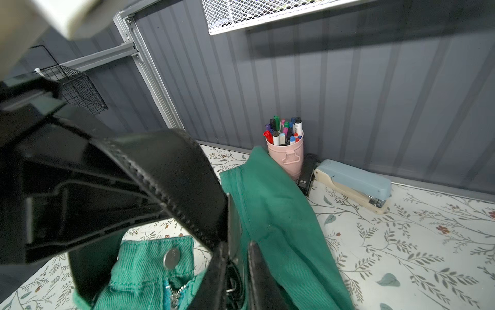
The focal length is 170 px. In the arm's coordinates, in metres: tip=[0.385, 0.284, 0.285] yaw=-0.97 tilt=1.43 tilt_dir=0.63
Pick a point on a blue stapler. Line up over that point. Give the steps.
Blue stapler: at (365, 187)
Where the gripper would land: below the image
Offset right in the image ≈ 0.211 m
Offset up in the image ≈ 0.201 m
Image right, in the arm's axes = (cos(yaw), sin(yaw)) = (cos(-0.97), sin(-0.97)) = (0.565, -0.825)
Image up, in the arm's axes = (-sin(yaw), cos(yaw)) = (0.825, 0.565)
Move = offset right * image right + offset up * image up = 0.211 * (0.565, -0.825) + 0.201 * (0.825, 0.565) = (0.285, -0.061) m
Target = tip + move = (0.385, 0.284) + (0.285, -0.061) = (0.670, 0.223) m
Length of the move = sqrt(0.285^2 + (-0.061)^2) = 0.291 m
Lined up before the move (within 0.02 m)? 0.291 >= 0.02, so no
